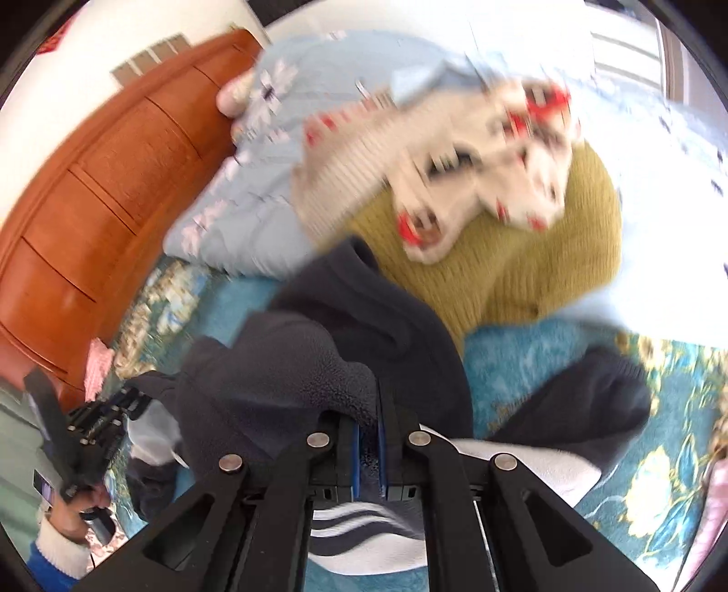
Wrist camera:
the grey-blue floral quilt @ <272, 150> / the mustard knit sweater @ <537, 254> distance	62.7 cm.
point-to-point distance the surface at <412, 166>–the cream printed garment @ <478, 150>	6.2 cm.
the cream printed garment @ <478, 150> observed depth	16.6 cm.
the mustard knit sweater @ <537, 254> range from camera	21.7 cm.
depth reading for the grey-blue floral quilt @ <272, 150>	57.8 cm.
